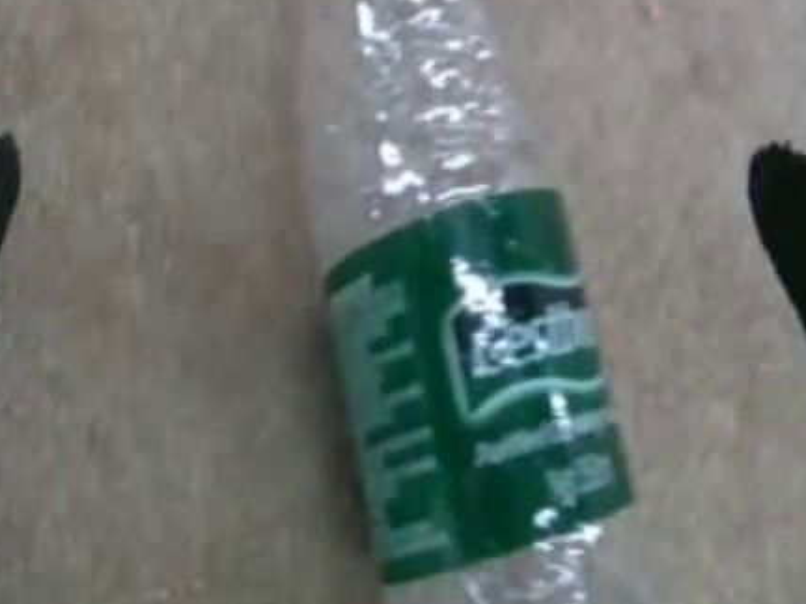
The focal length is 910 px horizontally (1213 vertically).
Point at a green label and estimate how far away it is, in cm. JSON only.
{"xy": [486, 437], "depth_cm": 18.9}
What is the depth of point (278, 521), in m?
0.22
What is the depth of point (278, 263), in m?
0.24
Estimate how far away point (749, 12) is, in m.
0.35
